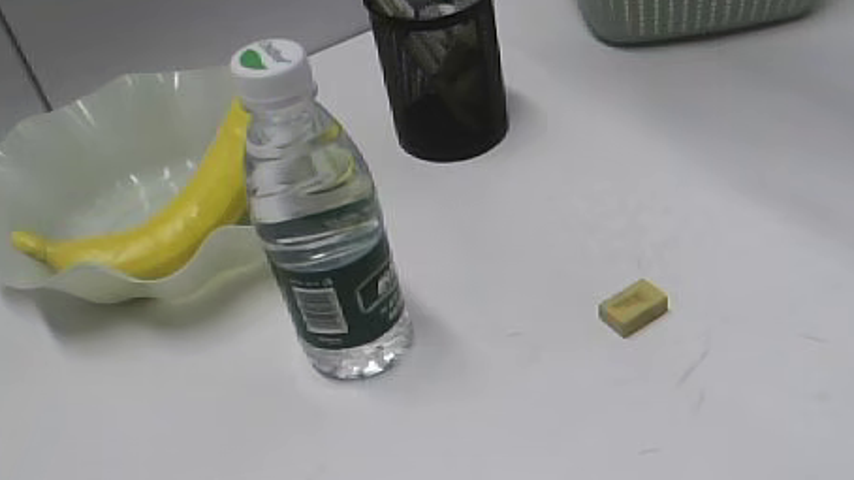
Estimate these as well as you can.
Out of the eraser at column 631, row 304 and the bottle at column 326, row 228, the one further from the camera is the eraser.
